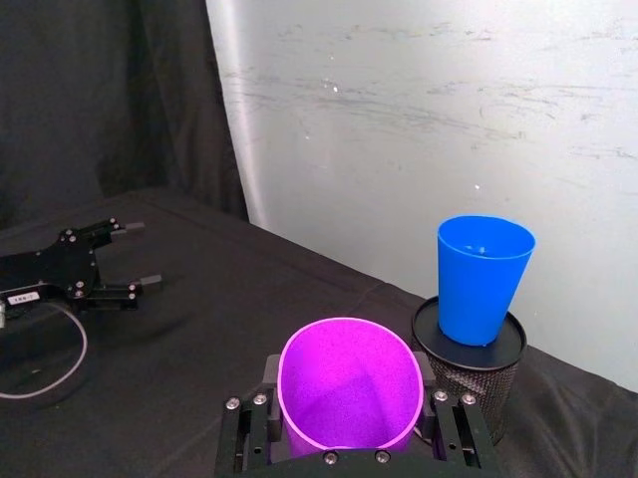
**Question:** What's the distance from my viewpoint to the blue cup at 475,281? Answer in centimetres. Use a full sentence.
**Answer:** The z-distance from the camera to the blue cup at 475,281 is 25.5 centimetres.

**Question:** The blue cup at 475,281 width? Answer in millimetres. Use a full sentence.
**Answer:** The blue cup at 475,281 is approximately 52 millimetres in width.

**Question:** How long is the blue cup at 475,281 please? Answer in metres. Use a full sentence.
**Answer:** End to end, the blue cup at 475,281 spans about 0.094 metres.

